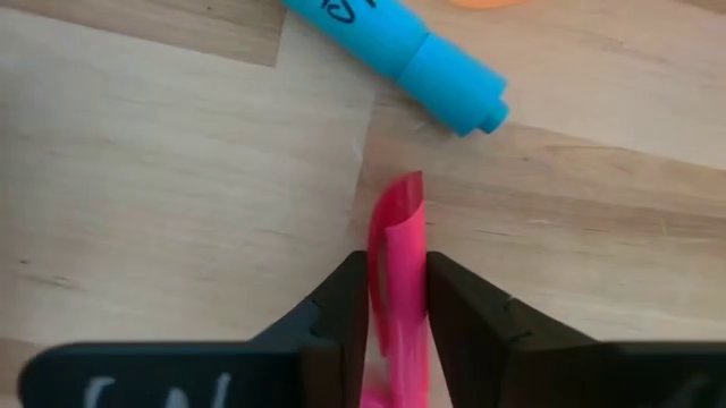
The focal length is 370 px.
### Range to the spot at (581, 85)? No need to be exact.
Close to 10 centimetres.

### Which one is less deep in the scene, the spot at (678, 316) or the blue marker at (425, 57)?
The blue marker at (425, 57), I think.

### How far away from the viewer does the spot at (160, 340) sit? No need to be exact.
Roughly 11 centimetres.

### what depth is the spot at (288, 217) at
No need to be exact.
The depth is 10 centimetres.

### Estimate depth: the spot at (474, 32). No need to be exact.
Maybe 10 centimetres.

